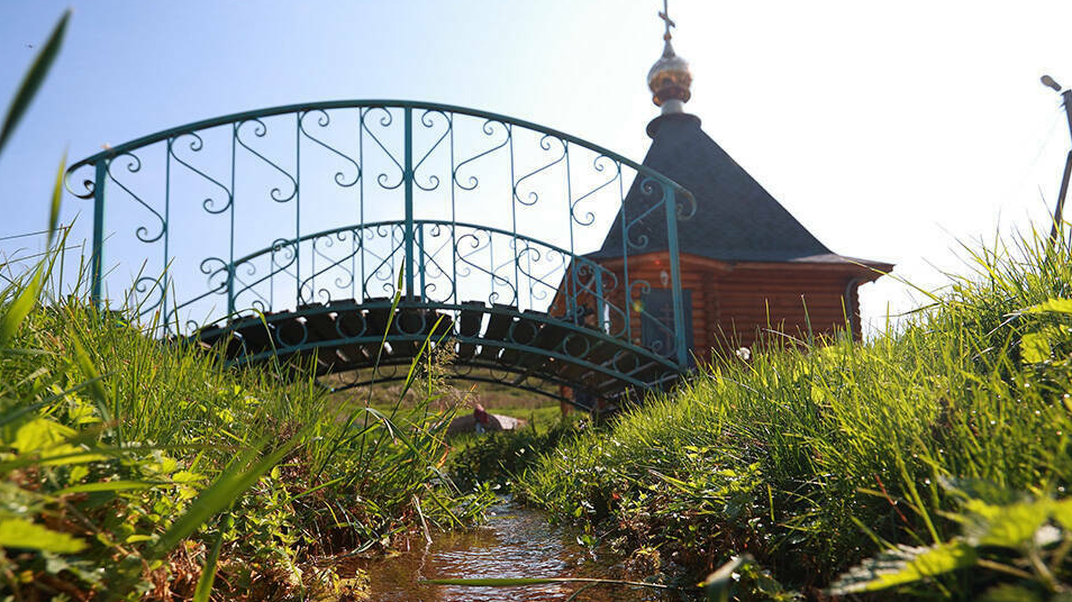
Operator: What would a ruler say the bridge support post at pixel (408, 208) is, lengthwise? Tell me briefly.
Robot: Looks like 105 cm.
Operator: At what distance from the camera does the bridge support post at pixel (408, 208) appear? Tell me briefly.
Robot: Roughly 381 cm from the viewpoint.
